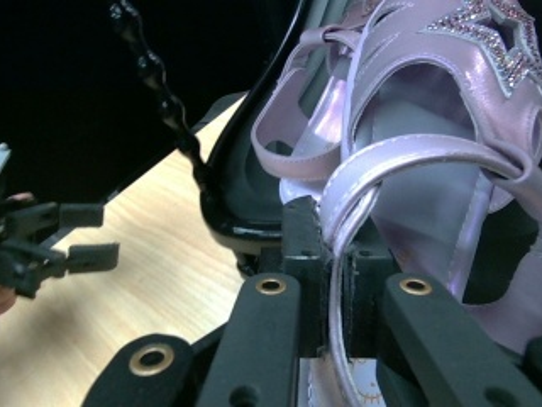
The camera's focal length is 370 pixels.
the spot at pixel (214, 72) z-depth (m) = 1.87
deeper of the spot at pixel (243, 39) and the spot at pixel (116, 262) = spot at pixel (243, 39)
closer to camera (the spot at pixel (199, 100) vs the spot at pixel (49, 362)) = spot at pixel (49, 362)
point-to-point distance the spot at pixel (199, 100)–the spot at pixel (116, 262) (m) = 1.68
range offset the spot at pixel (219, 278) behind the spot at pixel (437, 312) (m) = 0.30
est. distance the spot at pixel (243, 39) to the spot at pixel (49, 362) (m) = 1.83
